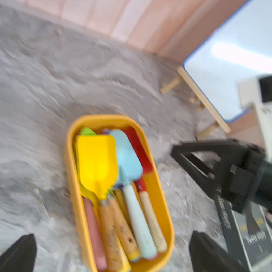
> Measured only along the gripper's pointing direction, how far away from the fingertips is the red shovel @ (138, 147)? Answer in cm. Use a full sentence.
For the fingertips to be even with the red shovel @ (138, 147), the arm must advance 23.2 cm.
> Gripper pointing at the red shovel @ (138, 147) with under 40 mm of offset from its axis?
No.
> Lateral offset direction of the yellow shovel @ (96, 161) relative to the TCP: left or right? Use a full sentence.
Aligning the TCP with the yellow shovel @ (96, 161) requires a shift to the left.
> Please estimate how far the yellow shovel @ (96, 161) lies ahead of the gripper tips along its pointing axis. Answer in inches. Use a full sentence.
The yellow shovel @ (96, 161) lies ahead of the gripper tips, along the gripper axis, by 7.0 in.
